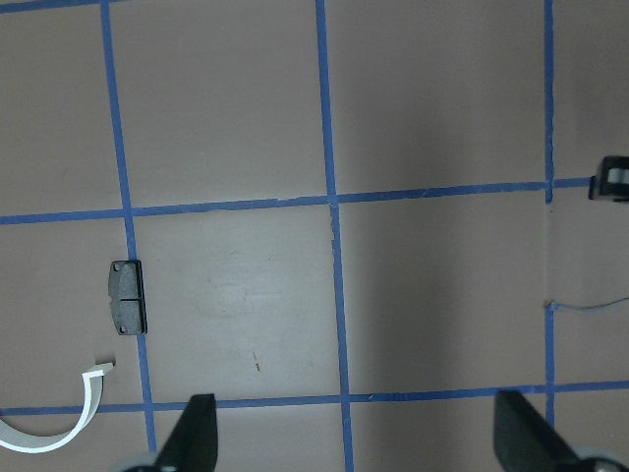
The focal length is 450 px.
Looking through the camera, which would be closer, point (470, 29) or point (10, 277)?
point (470, 29)

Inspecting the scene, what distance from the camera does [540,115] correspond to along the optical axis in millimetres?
499

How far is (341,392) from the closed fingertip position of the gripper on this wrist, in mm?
406

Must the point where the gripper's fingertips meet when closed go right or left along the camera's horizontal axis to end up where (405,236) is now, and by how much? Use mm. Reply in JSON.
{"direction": "right", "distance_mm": 87}

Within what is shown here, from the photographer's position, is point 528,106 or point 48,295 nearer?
point 528,106

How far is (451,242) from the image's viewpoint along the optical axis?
1.703 feet

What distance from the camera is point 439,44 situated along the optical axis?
0.494 metres

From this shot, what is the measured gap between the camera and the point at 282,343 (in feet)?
1.772

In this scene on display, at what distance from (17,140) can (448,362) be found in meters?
0.564

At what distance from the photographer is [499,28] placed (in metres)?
0.490

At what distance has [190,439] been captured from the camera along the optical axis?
118 millimetres

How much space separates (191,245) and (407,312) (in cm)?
26.4

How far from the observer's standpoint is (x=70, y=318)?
54.5 centimetres

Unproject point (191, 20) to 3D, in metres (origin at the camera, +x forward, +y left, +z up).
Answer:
(0.500, 0.141, 0.237)

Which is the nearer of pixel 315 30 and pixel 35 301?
pixel 315 30

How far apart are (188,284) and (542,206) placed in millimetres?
415

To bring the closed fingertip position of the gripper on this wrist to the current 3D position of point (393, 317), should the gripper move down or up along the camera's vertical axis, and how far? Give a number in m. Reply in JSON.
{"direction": "down", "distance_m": 0.037}

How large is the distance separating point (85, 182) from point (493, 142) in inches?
18.39

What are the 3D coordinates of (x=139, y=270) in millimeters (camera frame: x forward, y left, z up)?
(533, 211, -42)

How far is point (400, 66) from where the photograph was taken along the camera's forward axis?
1.633 ft

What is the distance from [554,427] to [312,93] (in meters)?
0.483

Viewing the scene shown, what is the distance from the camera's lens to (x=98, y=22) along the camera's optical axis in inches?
19.82

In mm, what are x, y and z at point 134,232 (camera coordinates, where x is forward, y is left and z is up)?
(531, 216, 3)

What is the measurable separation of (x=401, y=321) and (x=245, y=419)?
0.224m

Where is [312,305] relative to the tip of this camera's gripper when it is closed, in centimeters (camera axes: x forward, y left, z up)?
(37.3, 2.0, -2.4)
